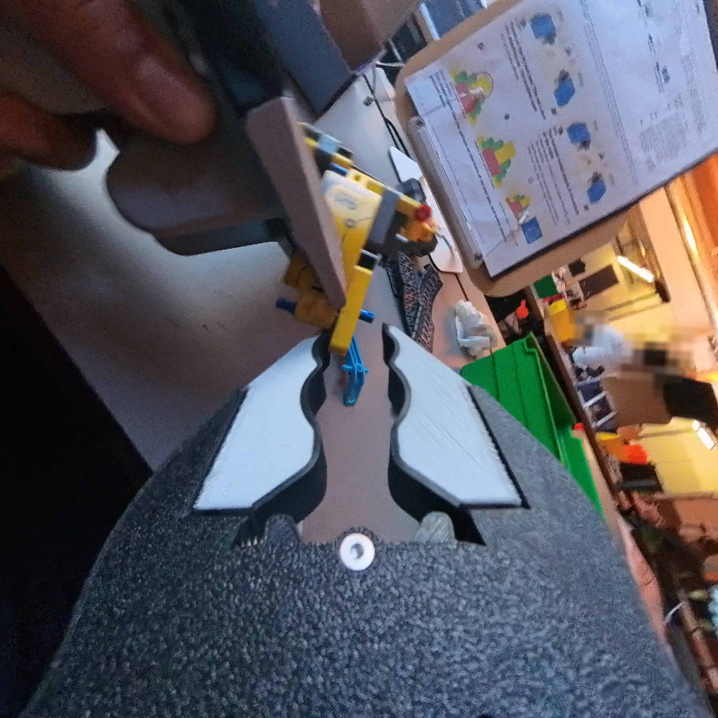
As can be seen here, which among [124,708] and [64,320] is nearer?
[124,708]

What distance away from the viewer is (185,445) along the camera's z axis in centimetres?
7.6

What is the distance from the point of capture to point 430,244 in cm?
42.2

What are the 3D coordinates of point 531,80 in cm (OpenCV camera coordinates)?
(22.3, -36.1, 39.1)

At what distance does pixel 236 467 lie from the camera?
0.070 meters

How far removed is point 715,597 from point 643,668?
6182 millimetres

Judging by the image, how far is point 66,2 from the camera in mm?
65

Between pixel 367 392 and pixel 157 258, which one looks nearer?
pixel 157 258

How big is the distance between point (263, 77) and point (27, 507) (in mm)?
147

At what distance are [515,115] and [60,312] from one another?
529 mm

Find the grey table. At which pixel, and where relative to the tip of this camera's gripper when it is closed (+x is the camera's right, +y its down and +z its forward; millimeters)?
(163,349), offset (-90, 10, -13)

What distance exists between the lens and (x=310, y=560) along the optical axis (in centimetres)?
5.0

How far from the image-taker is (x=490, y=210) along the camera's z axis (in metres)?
0.429

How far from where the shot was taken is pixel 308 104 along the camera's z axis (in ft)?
1.088

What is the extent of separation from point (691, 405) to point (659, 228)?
15.686ft

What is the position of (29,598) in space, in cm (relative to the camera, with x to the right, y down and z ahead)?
(-10.1, 7.3, 9.2)

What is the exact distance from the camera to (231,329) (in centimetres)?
17.1

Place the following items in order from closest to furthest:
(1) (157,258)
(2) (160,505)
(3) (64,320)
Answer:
(2) (160,505) → (3) (64,320) → (1) (157,258)
